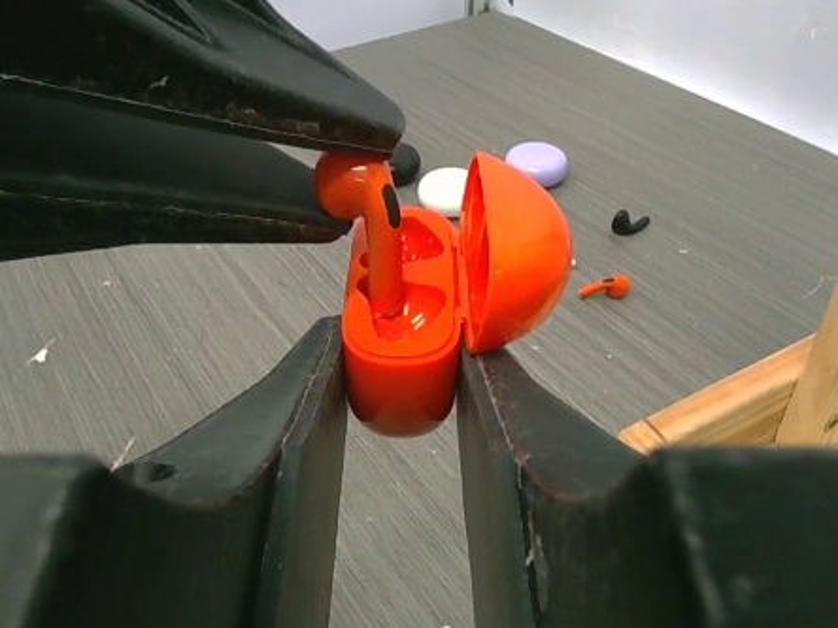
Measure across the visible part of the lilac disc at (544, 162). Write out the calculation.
True span ≈ 4.6 cm
Endpoints: (517, 144), (564, 176)
Apparent span = √((564 − 517)² + (176 − 144)²) = 57 px
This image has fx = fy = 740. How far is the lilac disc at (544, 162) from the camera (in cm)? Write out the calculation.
Depth = focal length × true span / apparent span = 740 × 4.6 / 57 = 59.7 cm
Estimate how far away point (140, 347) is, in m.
0.44
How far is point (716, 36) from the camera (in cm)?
70.3
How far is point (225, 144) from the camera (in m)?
0.13
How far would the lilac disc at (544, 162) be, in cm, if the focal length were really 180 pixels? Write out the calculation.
Depth = focal length × true span / apparent span = 180 × 4.6 / 57 = 14.5 cm
